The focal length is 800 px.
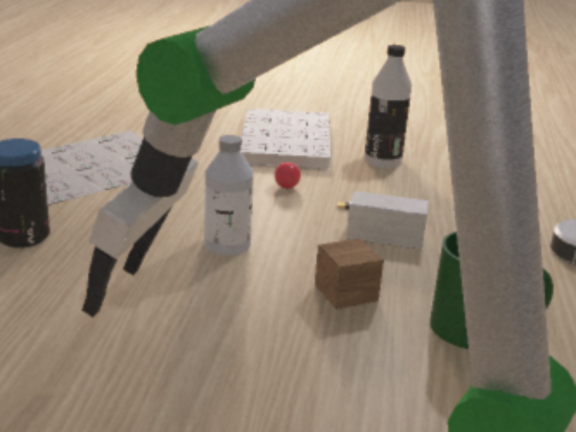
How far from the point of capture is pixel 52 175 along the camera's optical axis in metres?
1.282

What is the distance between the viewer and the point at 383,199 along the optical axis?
1139 millimetres

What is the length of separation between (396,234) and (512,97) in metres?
0.625

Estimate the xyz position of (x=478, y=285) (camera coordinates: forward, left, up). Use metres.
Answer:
(0.554, -0.128, -0.047)

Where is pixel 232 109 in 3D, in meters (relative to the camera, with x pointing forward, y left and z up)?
(1.624, 0.113, 0.216)

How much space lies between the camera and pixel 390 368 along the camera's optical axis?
2.877 ft

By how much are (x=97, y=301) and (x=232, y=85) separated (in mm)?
265

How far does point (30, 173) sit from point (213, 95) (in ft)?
1.519

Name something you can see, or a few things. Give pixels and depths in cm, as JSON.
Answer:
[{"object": "bottle", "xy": [388, 111], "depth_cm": 134.6}, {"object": "block", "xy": [348, 273], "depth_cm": 96.0}, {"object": "book", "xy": [286, 139], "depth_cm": 142.6}]

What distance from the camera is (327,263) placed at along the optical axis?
0.979 metres

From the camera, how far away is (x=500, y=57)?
49.8cm

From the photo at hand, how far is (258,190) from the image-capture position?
50.17 inches

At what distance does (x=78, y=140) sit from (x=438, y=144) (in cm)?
65.9

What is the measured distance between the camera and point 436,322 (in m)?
0.938

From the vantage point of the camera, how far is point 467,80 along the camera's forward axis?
1.661ft
